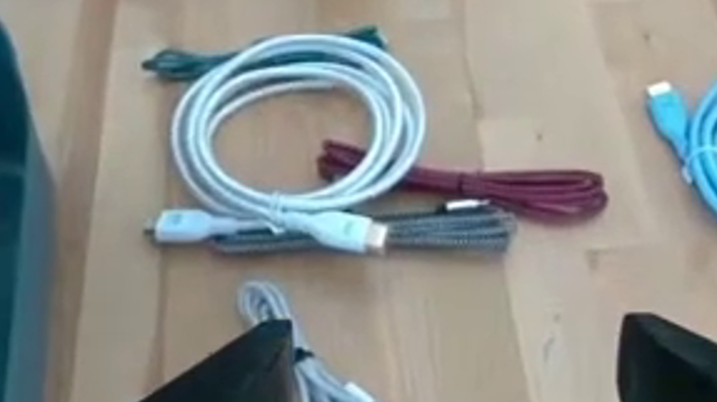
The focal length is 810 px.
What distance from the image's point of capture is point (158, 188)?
0.485m

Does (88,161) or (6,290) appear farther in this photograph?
(88,161)

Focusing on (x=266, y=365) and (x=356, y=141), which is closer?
(x=266, y=365)

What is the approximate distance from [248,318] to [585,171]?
21.8 cm

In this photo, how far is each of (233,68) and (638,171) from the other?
256mm

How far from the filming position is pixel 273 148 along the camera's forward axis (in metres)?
0.499

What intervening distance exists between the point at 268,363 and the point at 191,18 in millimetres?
506

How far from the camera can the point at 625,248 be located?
1.495 ft

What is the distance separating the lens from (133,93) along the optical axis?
0.526 metres

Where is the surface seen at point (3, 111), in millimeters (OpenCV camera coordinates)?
(-199, -50, 459)

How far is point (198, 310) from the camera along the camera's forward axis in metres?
0.440

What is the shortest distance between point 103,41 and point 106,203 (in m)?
0.133

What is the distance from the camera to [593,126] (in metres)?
0.504

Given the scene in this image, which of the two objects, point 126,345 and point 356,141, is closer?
point 126,345

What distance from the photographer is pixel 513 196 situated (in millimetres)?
463

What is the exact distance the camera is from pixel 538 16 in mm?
559

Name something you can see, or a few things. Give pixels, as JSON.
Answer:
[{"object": "teal bin", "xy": [1, 330]}]

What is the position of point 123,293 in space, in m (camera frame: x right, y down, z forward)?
(-0.129, 0.051, 0.447)
